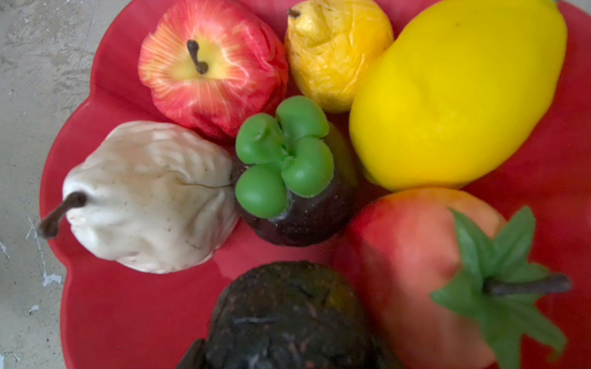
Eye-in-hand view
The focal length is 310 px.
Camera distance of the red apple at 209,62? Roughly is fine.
14 cm
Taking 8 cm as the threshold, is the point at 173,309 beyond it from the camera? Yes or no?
yes
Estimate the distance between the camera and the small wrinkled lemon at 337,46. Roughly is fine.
14 cm
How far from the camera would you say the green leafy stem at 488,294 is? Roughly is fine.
9 cm
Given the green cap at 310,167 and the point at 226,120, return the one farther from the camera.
the point at 226,120
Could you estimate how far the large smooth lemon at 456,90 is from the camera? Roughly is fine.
11 cm
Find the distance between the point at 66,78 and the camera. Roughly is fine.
25 cm
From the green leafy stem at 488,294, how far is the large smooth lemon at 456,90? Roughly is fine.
6 cm
